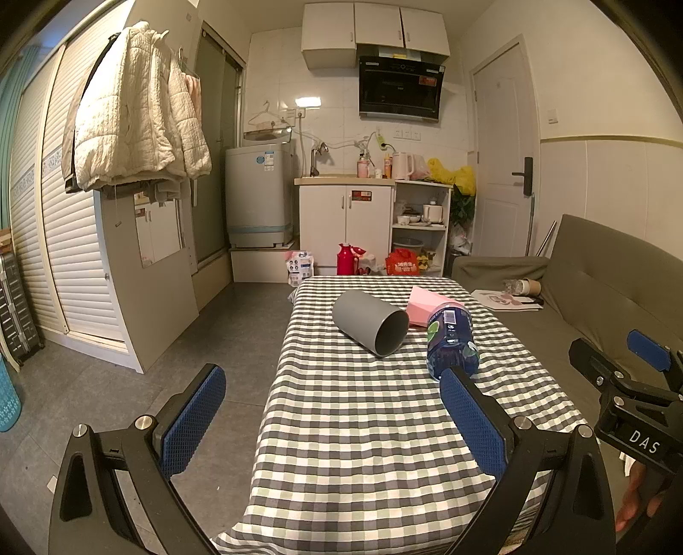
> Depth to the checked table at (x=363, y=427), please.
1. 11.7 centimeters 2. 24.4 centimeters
2.
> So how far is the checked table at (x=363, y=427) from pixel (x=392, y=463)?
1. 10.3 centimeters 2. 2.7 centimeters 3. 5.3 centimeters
3.
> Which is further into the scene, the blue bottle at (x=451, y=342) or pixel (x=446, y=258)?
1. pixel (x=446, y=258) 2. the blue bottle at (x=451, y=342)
1.
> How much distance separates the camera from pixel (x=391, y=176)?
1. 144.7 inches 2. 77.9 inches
2.
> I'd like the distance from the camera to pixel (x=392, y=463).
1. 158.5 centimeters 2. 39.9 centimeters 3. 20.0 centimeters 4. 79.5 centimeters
3.
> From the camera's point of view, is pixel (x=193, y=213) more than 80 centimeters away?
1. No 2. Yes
2.
